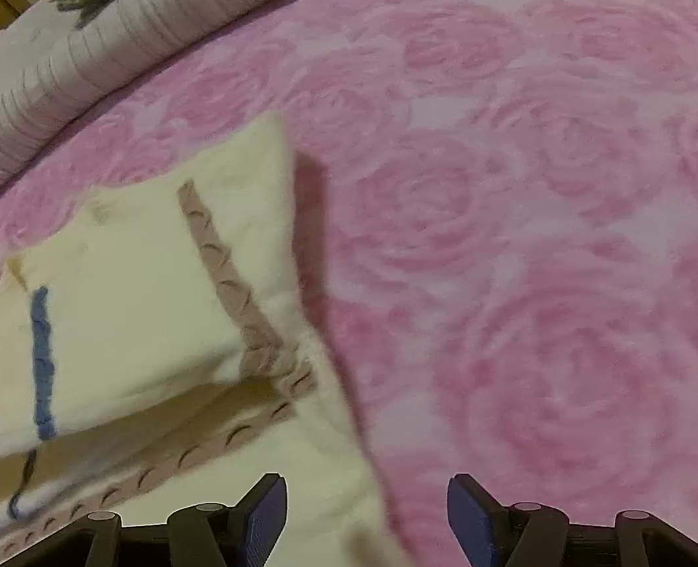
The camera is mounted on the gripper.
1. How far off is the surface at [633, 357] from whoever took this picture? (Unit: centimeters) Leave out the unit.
20.2
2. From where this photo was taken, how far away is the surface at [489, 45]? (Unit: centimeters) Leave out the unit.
34.0
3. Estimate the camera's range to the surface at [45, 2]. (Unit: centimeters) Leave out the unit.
69.7
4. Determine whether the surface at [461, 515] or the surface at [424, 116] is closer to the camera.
surface at [461, 515]
